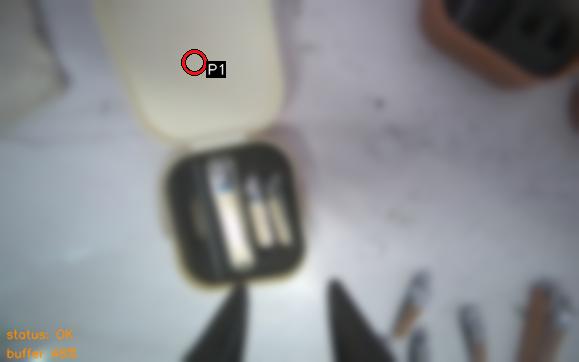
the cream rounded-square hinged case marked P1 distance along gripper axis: 9.2 centimeters.
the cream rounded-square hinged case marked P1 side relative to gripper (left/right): Left.
